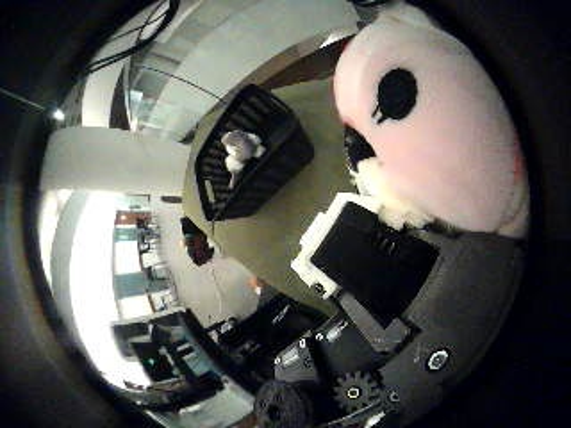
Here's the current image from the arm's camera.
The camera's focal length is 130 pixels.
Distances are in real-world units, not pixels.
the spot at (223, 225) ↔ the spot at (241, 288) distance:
931 mm.
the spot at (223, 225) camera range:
563 mm.
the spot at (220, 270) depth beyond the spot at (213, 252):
192 mm.
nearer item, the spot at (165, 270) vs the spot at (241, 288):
The spot at (241, 288).
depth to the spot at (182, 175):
1009 mm.
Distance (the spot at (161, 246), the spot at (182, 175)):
4600 mm.
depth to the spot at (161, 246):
3639 mm.
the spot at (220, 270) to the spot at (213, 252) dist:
337 mm.
